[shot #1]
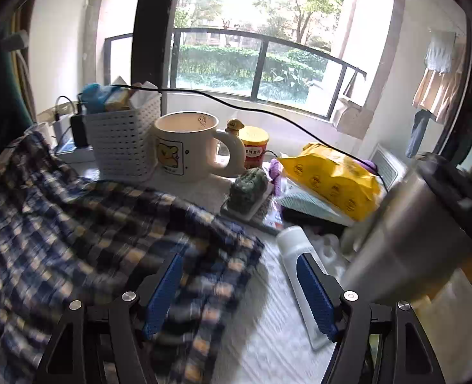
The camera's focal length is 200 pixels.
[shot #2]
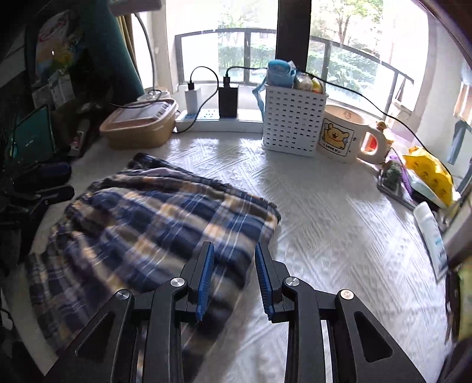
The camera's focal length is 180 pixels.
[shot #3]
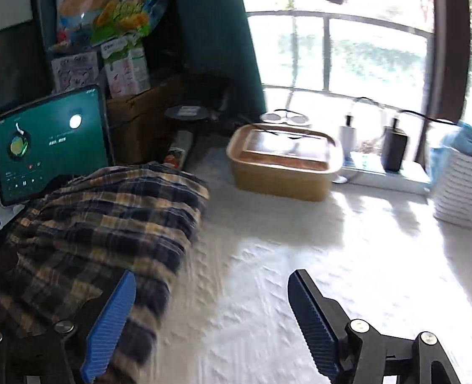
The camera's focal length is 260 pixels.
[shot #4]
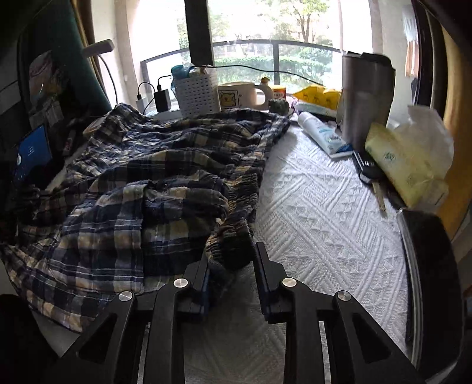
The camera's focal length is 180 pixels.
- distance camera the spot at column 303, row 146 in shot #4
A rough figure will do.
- roughly 258 mm
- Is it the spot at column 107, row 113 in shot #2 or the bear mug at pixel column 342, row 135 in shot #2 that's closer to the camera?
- the bear mug at pixel column 342, row 135 in shot #2
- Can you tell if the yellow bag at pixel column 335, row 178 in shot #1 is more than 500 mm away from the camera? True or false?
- false
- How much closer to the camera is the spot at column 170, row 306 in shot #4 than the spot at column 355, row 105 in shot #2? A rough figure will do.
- 1340 mm
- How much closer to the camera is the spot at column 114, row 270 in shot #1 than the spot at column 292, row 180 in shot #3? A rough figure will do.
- 207 mm
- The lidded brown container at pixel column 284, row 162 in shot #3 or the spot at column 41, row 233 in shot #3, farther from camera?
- the lidded brown container at pixel column 284, row 162 in shot #3
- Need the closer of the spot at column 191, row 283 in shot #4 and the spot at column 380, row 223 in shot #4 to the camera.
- the spot at column 191, row 283 in shot #4
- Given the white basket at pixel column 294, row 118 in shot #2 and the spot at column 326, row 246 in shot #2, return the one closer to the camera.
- the spot at column 326, row 246 in shot #2
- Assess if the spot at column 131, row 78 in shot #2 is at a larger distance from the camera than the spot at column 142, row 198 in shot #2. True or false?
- true
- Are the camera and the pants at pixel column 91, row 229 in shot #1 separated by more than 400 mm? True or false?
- false
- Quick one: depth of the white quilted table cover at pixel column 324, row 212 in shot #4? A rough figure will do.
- roughly 158 mm
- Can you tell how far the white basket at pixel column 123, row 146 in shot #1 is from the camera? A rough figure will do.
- roughly 232 mm
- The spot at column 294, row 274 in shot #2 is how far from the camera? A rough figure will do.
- roughly 157 mm
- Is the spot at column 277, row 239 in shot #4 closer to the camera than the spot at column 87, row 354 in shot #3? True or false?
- false
